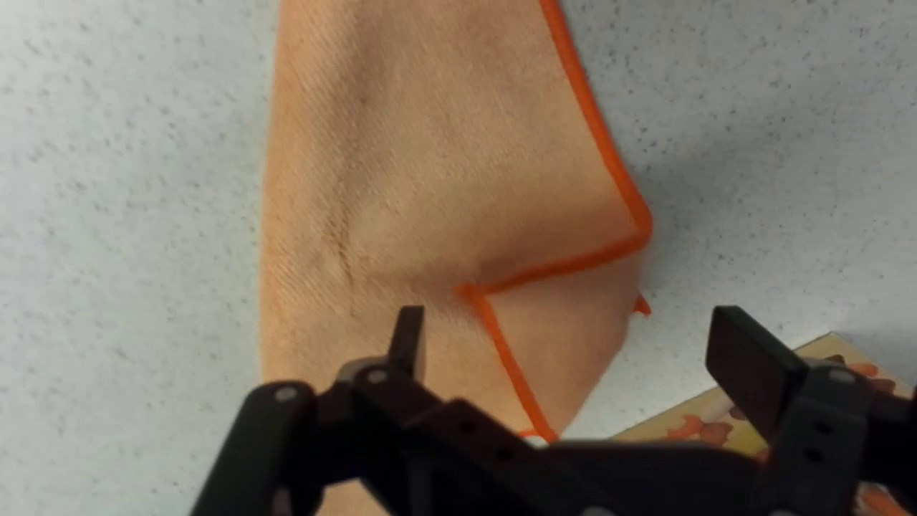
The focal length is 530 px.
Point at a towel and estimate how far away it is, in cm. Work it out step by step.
Position in the image: (453, 203)
Endpoints: (264, 194), (650, 229)
Apparent span = √((650 − 264)² + (229 − 194)²) = 388 px
True span ≈ 16.1 cm
Distance from the camera = focal length × true span ÷ apparent span = 530 × 16.1 ÷ 388 = 22.0 cm
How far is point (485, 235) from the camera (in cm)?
21.4
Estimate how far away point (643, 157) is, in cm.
21.9
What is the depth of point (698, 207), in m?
0.238
